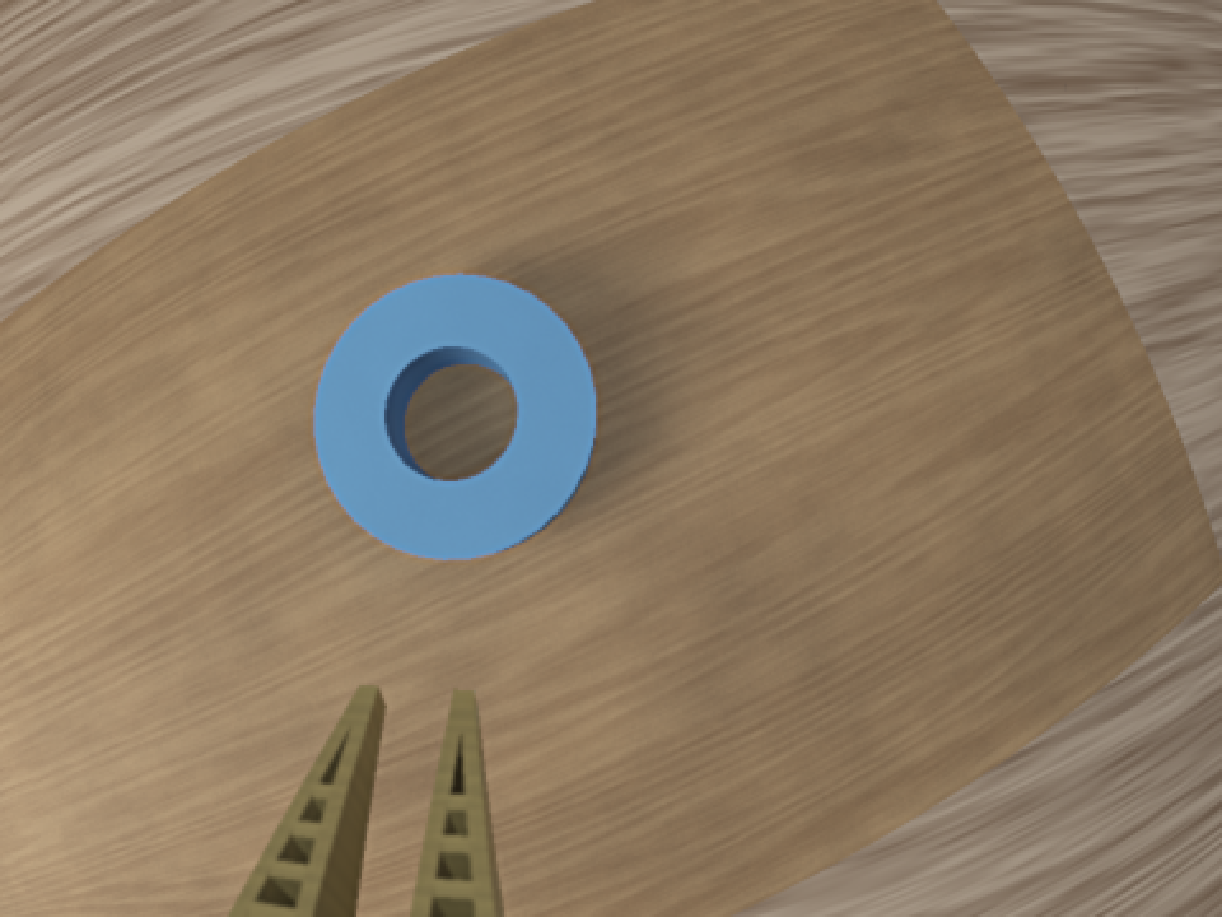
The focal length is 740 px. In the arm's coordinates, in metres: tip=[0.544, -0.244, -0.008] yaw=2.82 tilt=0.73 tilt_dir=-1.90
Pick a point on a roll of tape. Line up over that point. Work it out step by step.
Roll of tape: at (385, 390)
Spot straight below the gripper: (488, 630)
Offset right in the picture ~ -0.023 m
Offset up in the picture ~ 0.059 m
Picture right, in the arm's axes = (cos(yaw), sin(yaw)) = (cos(2.82), sin(2.82)) = (-0.949, 0.316)
Picture up, in the arm's axes = (-sin(yaw), cos(yaw)) = (-0.316, -0.949)
Move = offset right * picture right + offset up * picture up = -0.023 * (-0.949, 0.316) + 0.059 * (-0.316, -0.949) = (0.003, -0.063) m
Target = tip + move = (0.544, -0.244) + (0.003, -0.063) = (0.547, -0.307) m
Length of the move = sqrt(0.003**2 + (-0.063)**2) = 0.063 m
Lined up already (within 0.02 m)? 0.063 >= 0.02, so no
